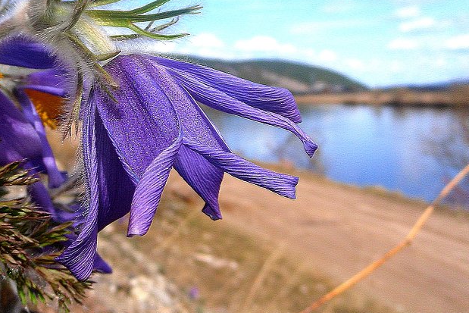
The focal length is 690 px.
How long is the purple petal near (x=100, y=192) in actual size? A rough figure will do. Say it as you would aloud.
three centimetres
